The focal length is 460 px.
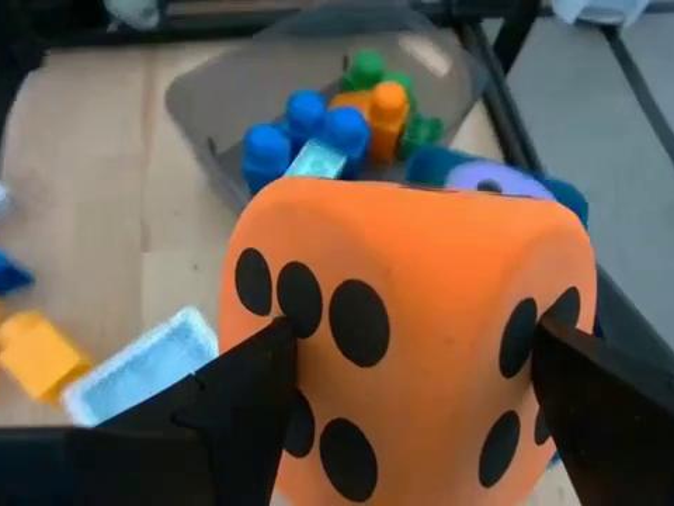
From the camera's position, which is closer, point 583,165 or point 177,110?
point 177,110

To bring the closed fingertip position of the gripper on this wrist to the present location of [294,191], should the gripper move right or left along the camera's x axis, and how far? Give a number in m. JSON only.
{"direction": "left", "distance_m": 0.027}

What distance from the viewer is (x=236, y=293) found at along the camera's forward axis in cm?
11.8

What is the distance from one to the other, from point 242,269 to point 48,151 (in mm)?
341

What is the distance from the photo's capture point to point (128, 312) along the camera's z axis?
0.322m

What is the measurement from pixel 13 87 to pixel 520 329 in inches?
8.41

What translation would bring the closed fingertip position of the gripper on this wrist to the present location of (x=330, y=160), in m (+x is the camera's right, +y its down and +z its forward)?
(-0.022, -0.086, 0.224)

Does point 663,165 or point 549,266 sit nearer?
point 549,266

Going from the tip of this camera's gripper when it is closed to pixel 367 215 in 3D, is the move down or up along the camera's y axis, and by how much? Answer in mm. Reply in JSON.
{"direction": "up", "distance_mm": 26}

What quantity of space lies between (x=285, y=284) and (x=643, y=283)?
1.494 m

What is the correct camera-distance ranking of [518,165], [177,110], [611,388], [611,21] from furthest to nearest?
[611,21]
[518,165]
[177,110]
[611,388]

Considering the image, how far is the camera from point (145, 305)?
0.324 m

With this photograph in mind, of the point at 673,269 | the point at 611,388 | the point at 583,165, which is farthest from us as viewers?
the point at 583,165

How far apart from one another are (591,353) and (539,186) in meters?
0.234

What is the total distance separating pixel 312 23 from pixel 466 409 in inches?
13.59

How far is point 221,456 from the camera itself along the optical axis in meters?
0.065

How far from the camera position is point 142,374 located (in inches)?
11.30

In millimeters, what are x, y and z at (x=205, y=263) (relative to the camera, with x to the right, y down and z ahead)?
(-96, 8, 339)

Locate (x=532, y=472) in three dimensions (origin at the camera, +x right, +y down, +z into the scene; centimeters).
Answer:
(4.8, 5.4, 10.8)

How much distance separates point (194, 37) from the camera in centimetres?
42.6

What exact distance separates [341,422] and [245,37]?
42.6 cm

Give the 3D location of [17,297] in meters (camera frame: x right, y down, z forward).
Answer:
(-0.218, 0.030, 0.323)

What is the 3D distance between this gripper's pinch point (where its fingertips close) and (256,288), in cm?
3.9

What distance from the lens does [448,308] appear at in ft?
0.253

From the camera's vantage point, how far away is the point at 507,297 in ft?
0.265

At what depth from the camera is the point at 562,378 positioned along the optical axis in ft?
0.278
